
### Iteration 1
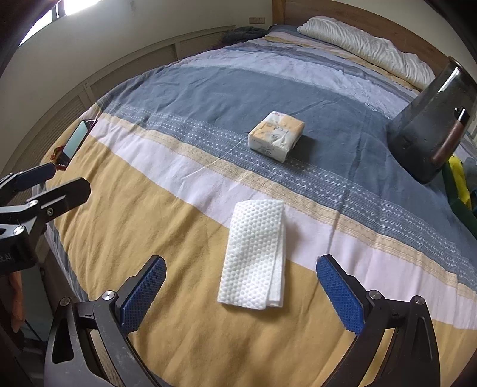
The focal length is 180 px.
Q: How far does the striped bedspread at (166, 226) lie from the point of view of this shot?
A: 19.2 cm
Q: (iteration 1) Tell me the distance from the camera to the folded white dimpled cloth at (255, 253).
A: 15.8 cm

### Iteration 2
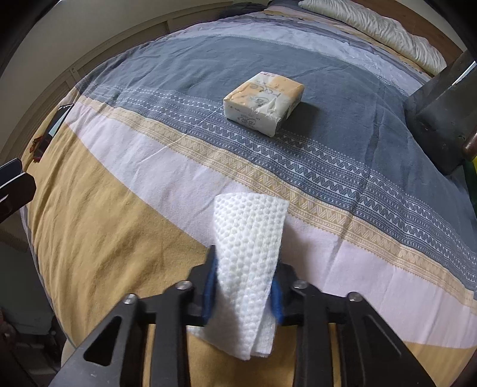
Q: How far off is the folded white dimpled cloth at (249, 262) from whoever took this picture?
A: 9.5 cm
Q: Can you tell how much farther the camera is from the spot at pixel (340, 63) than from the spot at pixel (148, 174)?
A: 6.9 cm
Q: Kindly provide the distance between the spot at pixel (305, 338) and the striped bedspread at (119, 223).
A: 15.1 cm

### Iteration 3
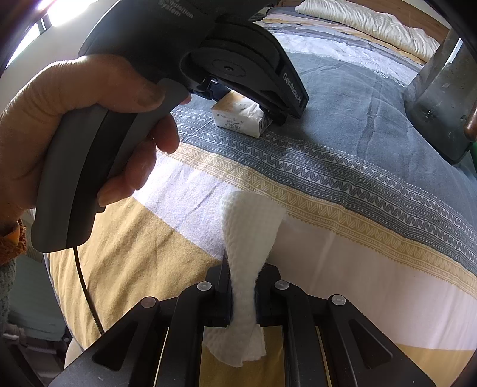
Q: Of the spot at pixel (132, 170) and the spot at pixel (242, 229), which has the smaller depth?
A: the spot at pixel (132, 170)
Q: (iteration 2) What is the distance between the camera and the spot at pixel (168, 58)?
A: 23.3 cm
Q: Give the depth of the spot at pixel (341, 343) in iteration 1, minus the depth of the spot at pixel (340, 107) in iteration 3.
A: -4.8 cm
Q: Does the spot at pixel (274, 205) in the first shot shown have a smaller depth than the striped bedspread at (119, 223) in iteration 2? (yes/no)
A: no
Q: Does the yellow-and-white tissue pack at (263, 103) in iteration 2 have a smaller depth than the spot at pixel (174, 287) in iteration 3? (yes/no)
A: no
